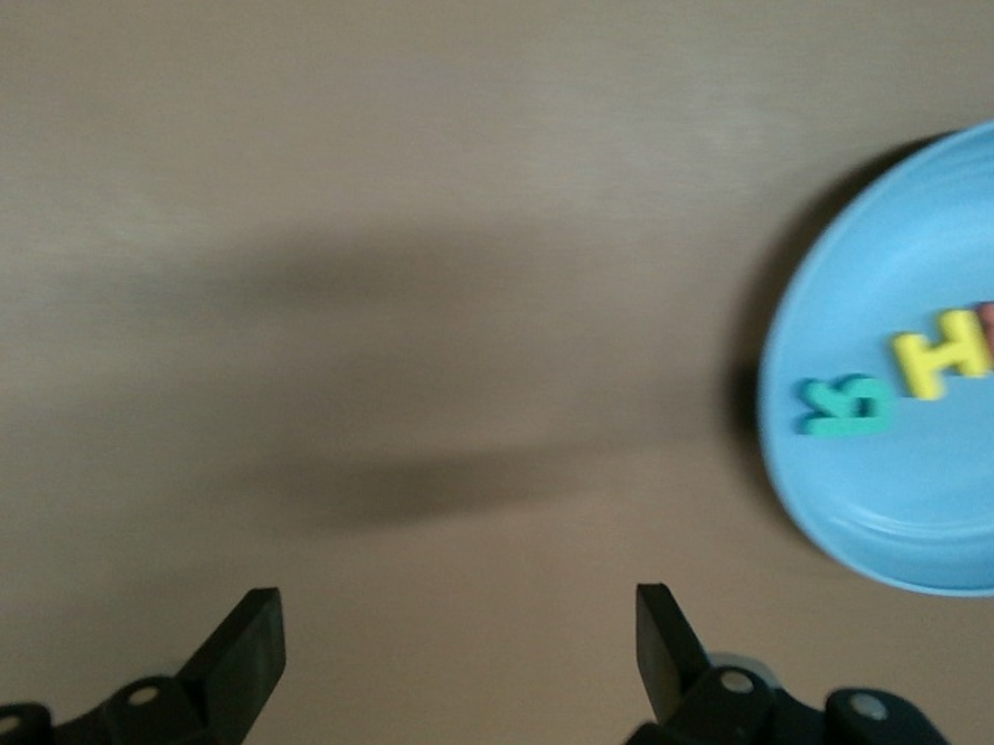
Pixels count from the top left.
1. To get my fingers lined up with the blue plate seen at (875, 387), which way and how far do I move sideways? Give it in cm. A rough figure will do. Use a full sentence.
Seen from the wrist camera, the blue plate seen at (875, 387) is offset from the fingertips by 17cm to the right.
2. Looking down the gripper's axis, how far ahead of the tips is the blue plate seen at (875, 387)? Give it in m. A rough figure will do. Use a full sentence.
The forward distance from the fingertips along the gripper's pointing direction to the blue plate seen at (875, 387) is 0.09m.
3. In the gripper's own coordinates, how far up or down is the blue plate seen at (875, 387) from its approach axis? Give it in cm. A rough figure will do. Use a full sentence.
The up/down move of the end effector in its own frame that lines it up with the blue plate seen at (875, 387) is 4cm up.
